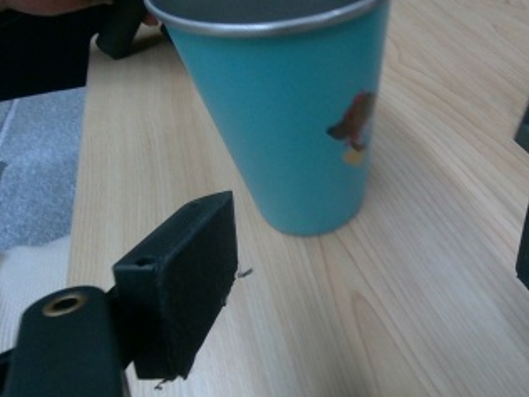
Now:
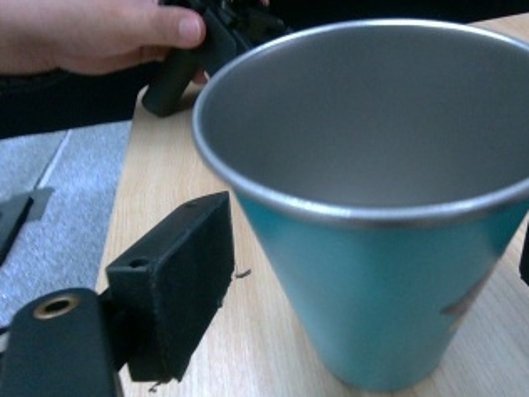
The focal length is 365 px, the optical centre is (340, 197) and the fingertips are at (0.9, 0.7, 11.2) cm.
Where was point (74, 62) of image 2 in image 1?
[25, 3]
